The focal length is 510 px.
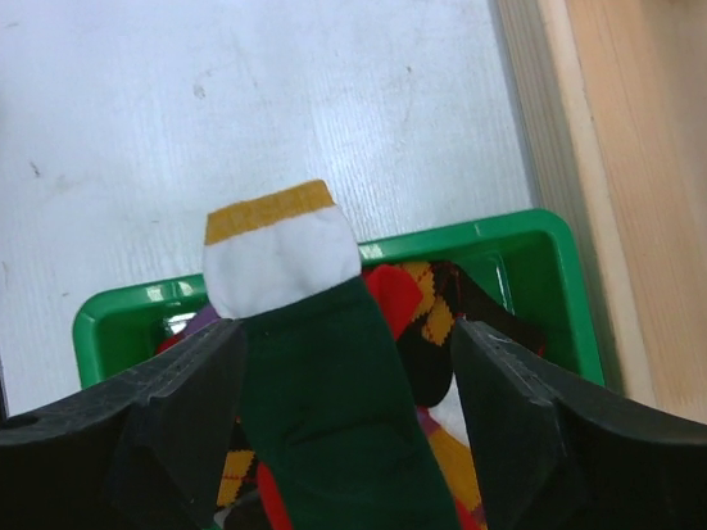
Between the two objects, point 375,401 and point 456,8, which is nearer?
point 375,401

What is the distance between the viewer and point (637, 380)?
260 millimetres

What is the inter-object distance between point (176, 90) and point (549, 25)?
217mm

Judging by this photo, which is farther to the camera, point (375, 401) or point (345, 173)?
point (345, 173)

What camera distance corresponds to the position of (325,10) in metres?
0.310

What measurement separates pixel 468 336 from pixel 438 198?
0.189 metres

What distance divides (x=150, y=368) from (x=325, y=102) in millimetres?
241

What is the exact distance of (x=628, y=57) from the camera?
320 mm

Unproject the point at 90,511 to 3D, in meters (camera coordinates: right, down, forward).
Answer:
(-0.033, 0.031, 0.063)

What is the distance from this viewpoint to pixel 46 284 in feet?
0.950

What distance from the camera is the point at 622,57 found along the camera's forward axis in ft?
1.051

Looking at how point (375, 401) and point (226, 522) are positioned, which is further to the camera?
point (226, 522)

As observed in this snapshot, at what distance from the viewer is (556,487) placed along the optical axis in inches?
3.04

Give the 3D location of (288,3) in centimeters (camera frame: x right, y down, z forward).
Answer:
(-4.0, -16.2, 30.9)

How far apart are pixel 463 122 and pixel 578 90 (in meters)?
0.068

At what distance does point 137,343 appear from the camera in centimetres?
26.5

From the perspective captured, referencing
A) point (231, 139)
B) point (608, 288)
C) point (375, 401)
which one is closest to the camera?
point (375, 401)

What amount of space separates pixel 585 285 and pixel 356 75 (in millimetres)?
182

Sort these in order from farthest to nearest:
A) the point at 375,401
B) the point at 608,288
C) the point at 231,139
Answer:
1. the point at 231,139
2. the point at 608,288
3. the point at 375,401

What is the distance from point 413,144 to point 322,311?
5.52 inches

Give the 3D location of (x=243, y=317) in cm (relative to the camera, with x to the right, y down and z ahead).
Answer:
(-4.8, 2.3, 22.1)

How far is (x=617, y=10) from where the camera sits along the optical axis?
1.056 feet

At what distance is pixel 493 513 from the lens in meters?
0.110
